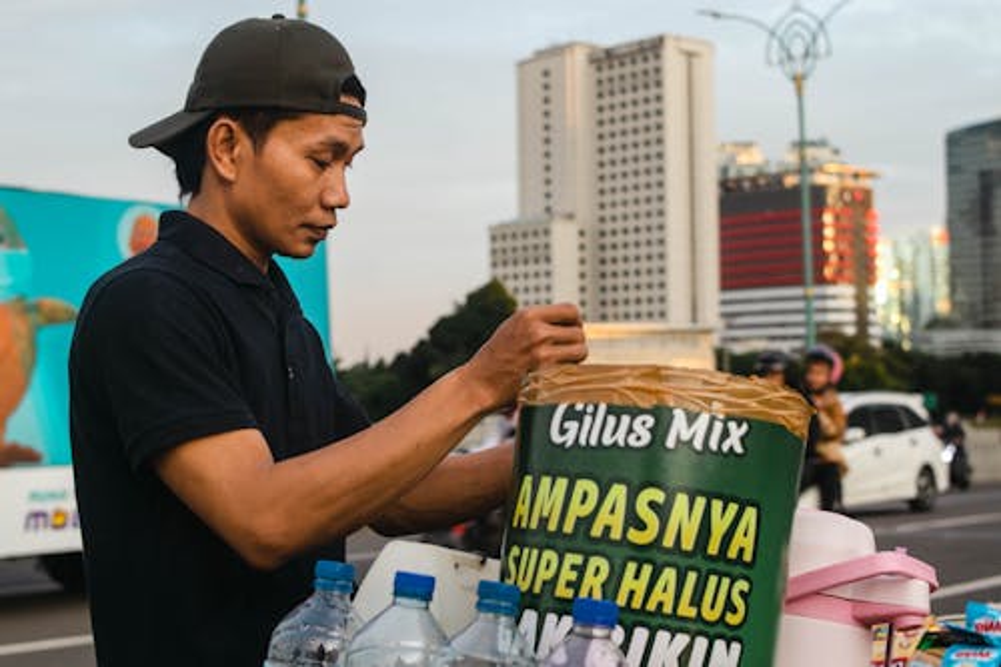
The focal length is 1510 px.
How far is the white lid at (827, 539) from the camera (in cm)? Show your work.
Endpoints: (789, 545), (876, 545)
True span ≈ 10.4 cm
Apparent span = 876 - 789 = 87 px
Distance = focal length · true span / apparent span = 1510 · 10.4 / 87 = 180.5 cm
